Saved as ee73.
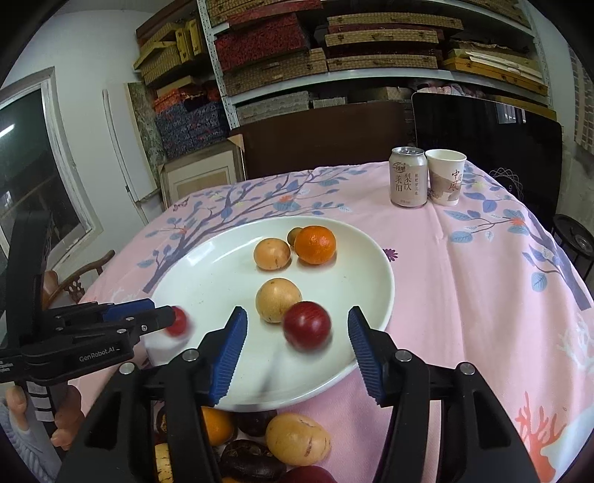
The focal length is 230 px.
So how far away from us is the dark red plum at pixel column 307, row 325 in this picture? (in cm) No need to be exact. 16 centimetres
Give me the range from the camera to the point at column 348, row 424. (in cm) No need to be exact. 13 centimetres
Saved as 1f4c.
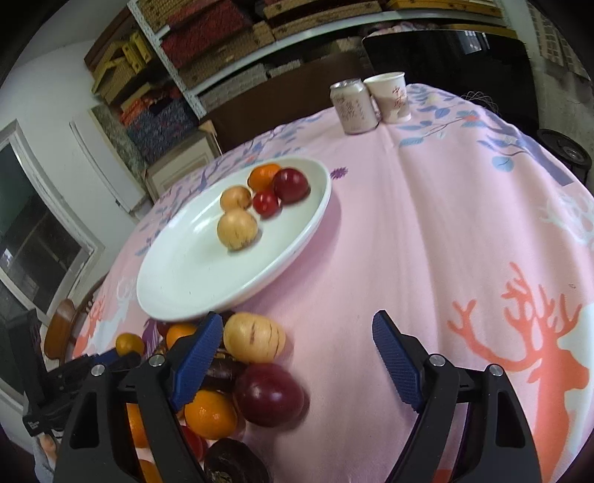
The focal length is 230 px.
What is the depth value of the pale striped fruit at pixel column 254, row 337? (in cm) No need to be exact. 13 centimetres
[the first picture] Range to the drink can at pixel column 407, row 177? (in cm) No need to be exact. 31 centimetres
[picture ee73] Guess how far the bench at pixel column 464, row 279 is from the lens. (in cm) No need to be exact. 20 centimetres
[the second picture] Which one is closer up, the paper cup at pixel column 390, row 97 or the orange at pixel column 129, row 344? the orange
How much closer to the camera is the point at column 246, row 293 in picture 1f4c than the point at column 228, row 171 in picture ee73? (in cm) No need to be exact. 99 centimetres
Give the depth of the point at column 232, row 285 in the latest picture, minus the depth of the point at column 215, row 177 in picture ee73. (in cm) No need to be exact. -97 centimetres
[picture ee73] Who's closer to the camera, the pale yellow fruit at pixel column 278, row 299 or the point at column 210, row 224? the pale yellow fruit at pixel column 278, row 299
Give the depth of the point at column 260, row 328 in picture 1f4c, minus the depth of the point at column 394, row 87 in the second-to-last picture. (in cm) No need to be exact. -70 centimetres
